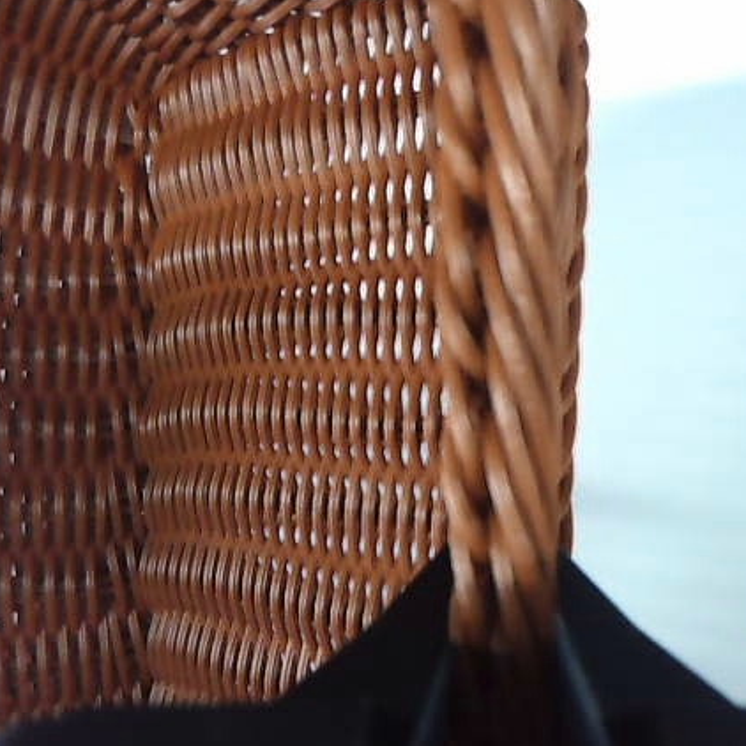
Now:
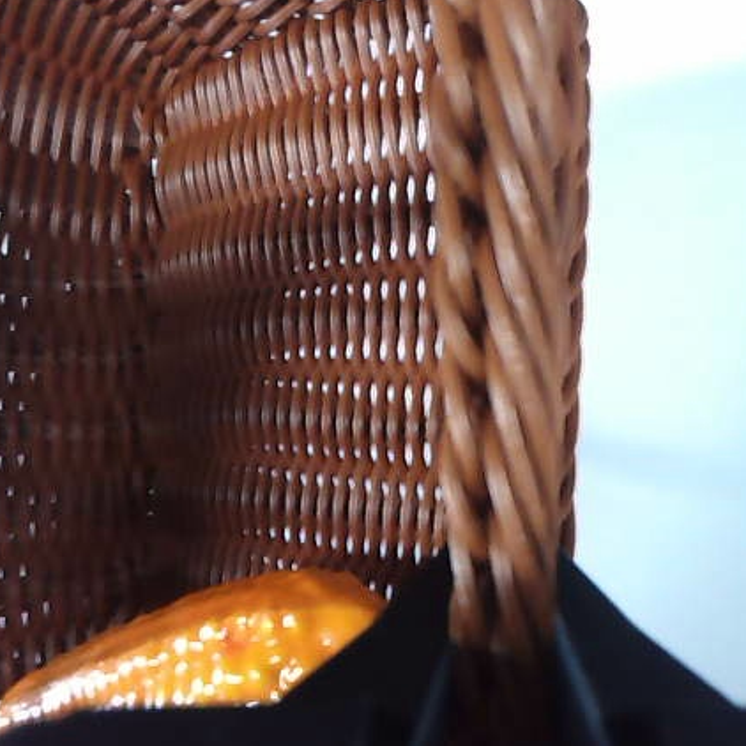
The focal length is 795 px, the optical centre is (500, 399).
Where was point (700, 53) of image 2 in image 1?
hidden
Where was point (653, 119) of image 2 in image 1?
hidden
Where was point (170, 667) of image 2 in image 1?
hidden
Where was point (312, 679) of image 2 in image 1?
on the gripper
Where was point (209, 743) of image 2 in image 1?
on the gripper
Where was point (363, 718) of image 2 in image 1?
on the gripper
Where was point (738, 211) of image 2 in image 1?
[617, 282]
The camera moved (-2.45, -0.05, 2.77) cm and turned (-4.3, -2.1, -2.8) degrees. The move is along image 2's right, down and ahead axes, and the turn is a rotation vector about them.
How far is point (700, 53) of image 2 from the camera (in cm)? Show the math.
In image 1: hidden, so can't triangulate
Estimated depth ≈ 32.3 cm
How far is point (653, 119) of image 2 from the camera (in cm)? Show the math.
In image 1: hidden, so can't triangulate
Estimated depth ≈ 32.5 cm
